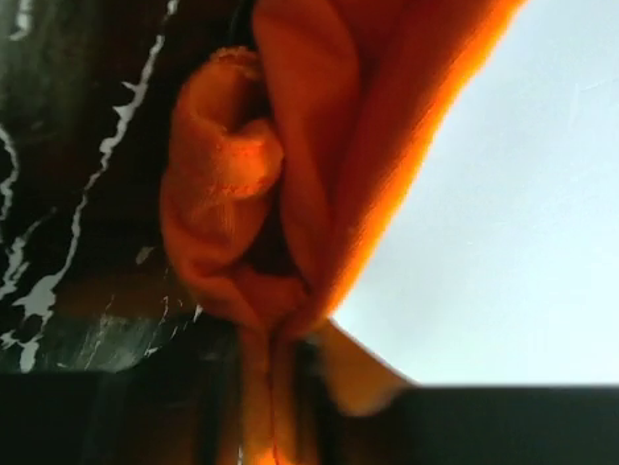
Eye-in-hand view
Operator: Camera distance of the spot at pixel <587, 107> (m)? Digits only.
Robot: 0.679
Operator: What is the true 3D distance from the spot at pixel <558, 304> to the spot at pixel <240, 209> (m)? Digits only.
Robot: 0.741
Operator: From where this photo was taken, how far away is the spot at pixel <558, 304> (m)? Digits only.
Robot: 0.736
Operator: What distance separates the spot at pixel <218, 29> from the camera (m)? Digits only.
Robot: 0.094
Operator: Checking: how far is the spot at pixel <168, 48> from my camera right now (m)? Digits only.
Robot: 0.084
